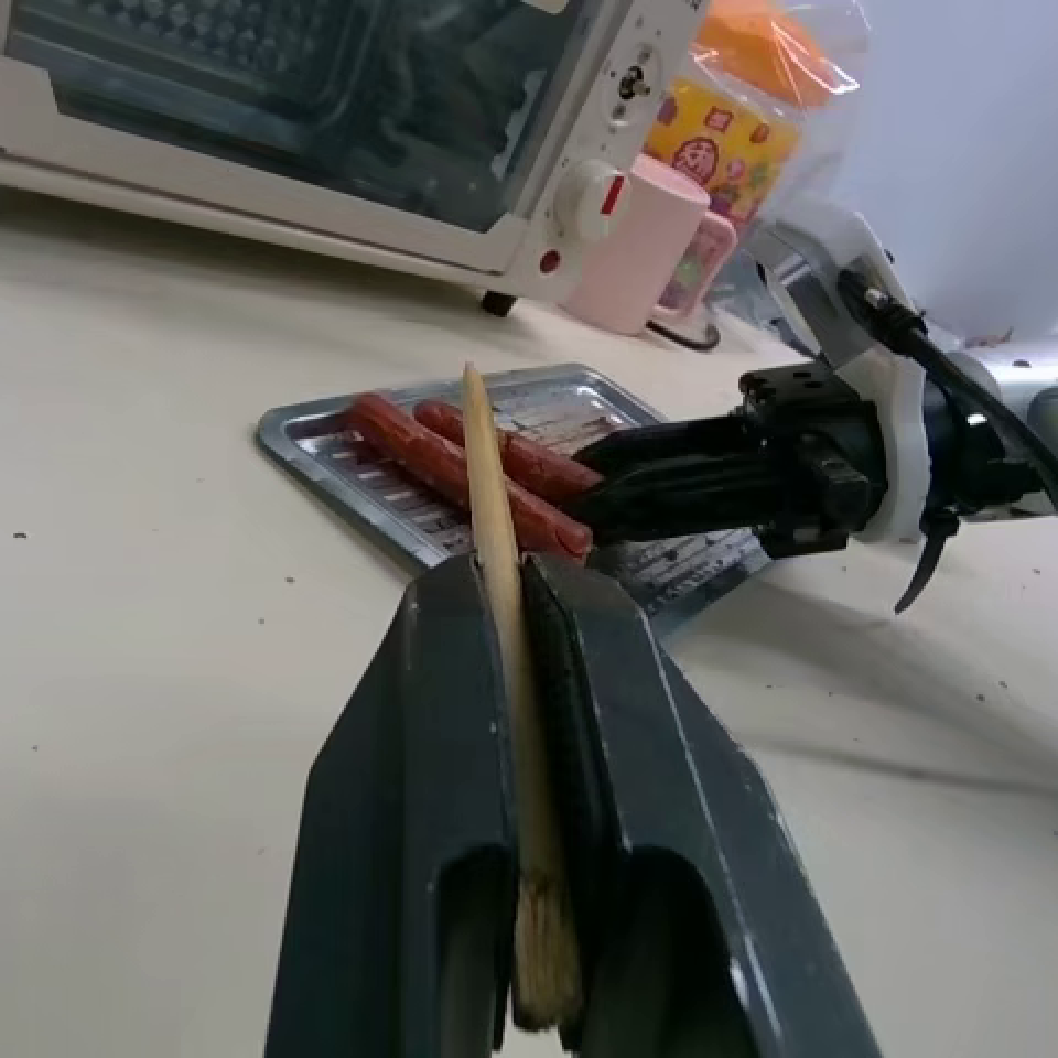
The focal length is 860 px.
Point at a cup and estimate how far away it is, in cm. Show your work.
Location: (633, 281)
Endpoints: (617, 330), (695, 185)
Size in the image = √((695 − 617)² + (330 − 185)²) = 165 px
Actual size ≈ 10.4 cm
Depth = focal length × actual size / size in the image = 860 × 10.4 / 165 = 54.2 cm
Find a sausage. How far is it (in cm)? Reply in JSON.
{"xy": [428, 457], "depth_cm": 28.6}
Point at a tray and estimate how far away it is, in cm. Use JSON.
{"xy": [569, 406], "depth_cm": 41.0}
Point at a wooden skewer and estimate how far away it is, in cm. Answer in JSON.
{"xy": [545, 937], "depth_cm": 6.4}
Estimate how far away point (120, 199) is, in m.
0.323
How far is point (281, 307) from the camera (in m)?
0.373
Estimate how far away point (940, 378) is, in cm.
26.8
